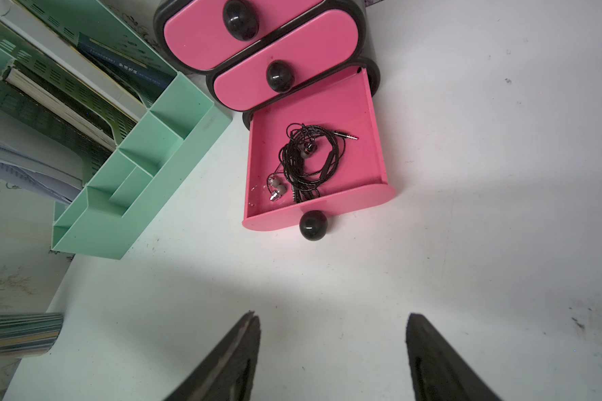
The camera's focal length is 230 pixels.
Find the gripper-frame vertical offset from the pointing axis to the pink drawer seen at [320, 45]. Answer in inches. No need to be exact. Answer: 4 up
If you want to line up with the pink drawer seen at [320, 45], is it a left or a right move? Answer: left
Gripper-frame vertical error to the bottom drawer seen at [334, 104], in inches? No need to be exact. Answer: 2 up
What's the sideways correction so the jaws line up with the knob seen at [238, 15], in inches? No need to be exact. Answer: 3 to the left
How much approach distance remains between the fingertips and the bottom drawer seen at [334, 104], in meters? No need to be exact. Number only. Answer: 0.27
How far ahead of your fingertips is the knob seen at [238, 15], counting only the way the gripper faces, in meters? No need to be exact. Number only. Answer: 0.18
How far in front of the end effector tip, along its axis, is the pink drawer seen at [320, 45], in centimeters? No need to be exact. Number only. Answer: 22
